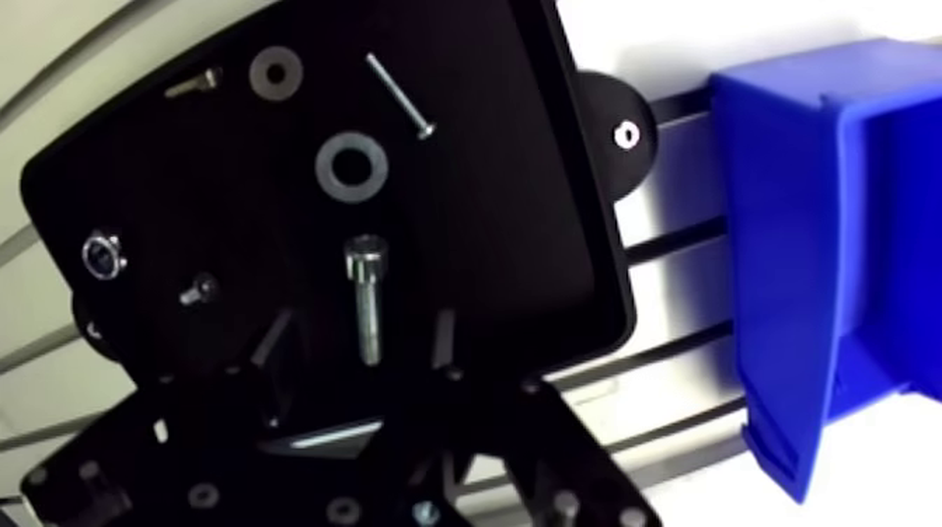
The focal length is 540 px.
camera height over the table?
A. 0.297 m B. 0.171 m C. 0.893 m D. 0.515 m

B

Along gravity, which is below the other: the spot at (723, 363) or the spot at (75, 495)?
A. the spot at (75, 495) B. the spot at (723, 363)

B

